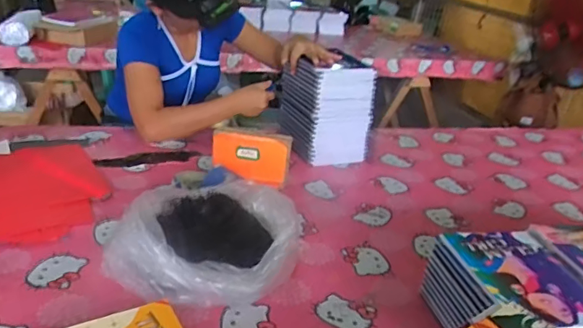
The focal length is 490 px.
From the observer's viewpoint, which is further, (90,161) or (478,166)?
(478,166)

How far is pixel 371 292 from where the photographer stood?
774 mm

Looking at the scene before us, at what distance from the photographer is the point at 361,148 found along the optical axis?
120.9 cm

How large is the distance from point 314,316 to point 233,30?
1.020m

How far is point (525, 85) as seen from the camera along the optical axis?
2.425m

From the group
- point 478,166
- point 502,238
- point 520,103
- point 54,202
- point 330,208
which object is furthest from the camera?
point 520,103

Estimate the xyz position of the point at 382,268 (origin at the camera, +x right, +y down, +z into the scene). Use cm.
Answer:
(15.4, 17.8, 83.4)

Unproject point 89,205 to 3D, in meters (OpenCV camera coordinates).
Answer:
(-0.379, 0.078, 0.920)

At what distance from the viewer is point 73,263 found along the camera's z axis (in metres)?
0.767

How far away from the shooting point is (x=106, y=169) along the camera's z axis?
1064 millimetres

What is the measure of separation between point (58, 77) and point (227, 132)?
1.448 m

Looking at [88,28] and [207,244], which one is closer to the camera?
[207,244]

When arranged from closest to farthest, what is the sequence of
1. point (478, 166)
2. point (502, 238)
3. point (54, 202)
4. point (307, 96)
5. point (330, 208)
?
point (502, 238), point (54, 202), point (330, 208), point (307, 96), point (478, 166)

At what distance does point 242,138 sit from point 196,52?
0.462 meters

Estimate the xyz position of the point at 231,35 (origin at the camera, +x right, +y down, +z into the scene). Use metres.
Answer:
(-0.183, -0.389, 1.484)

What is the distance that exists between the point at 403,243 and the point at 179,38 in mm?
817

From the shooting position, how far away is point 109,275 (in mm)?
737

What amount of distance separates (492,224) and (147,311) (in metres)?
0.761

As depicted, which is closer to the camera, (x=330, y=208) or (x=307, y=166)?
(x=330, y=208)

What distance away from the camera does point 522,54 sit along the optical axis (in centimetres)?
252.7

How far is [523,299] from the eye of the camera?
2.032 feet

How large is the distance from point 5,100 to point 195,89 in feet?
5.477

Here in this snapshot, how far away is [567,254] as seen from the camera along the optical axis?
0.726 meters
